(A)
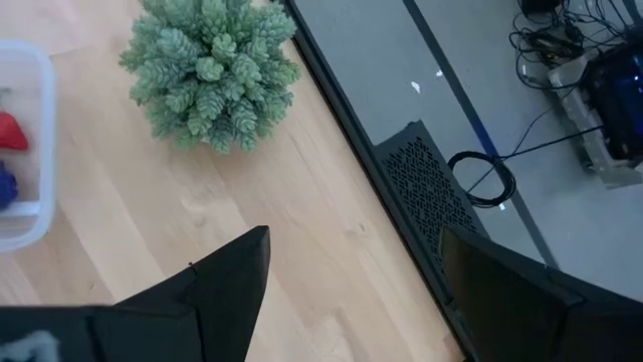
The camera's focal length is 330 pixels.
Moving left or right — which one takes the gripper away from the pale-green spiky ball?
right
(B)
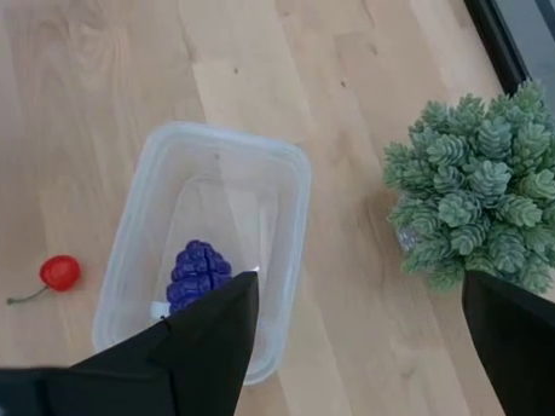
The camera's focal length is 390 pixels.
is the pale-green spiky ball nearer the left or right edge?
right
